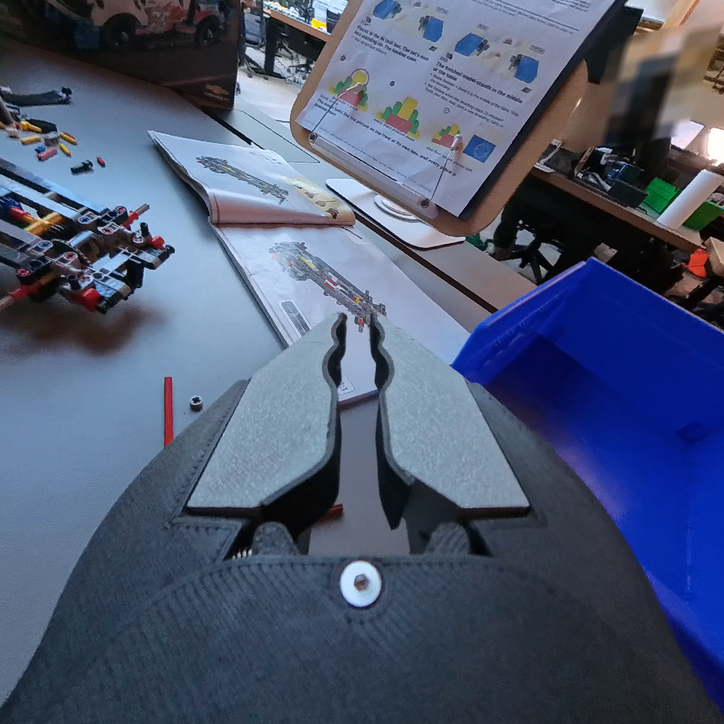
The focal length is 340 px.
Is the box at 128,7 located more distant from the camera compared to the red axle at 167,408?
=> yes
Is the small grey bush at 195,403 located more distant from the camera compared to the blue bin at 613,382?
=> no
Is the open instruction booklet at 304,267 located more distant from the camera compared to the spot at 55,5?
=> no
